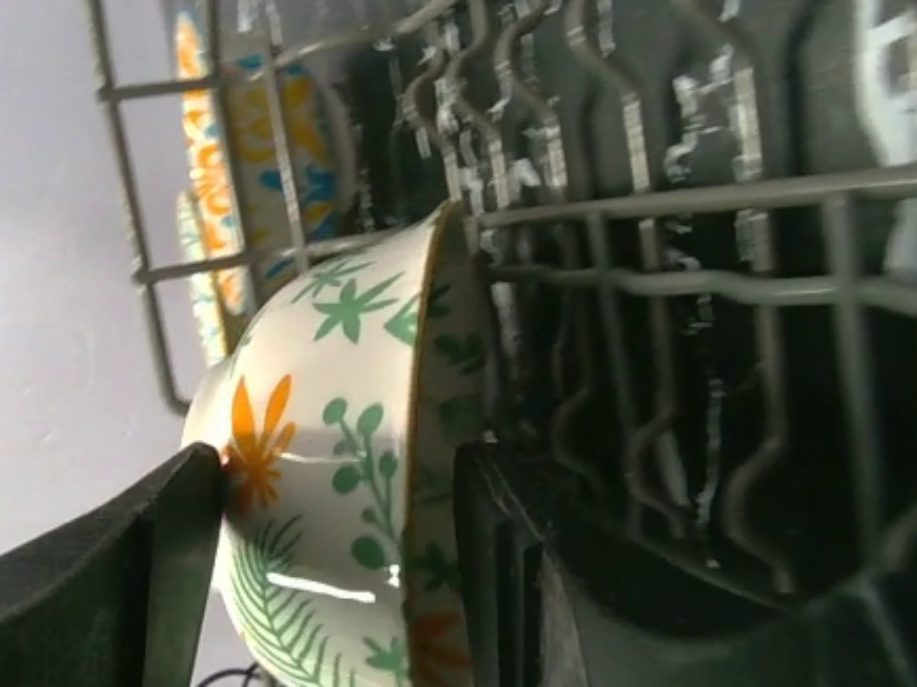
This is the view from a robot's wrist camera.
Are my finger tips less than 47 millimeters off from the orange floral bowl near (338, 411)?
yes

